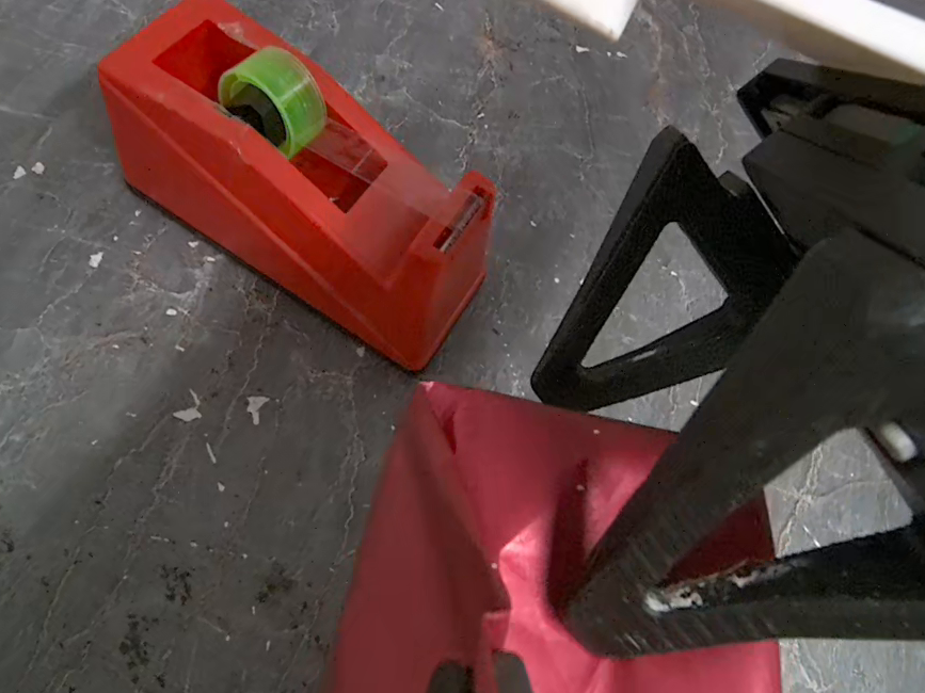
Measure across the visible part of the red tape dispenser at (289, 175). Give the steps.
True size ≈ 7.5 cm
Edge pixels: (236, 255), (346, 92)
Size in the image = √((346 - 236)² + (255 - 92)²) = 197 px
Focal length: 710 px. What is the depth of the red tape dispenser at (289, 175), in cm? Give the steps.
Distance = focal length × true size / size in the image = 710 × 7.5 / 197 = 27.0 cm
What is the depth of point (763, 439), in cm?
10.3
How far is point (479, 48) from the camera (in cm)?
40.0
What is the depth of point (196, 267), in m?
0.300
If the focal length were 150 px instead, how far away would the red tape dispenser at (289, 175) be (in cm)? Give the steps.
Distance = focal length × true size / size in the image = 150 × 7.5 / 197 = 5.7 cm
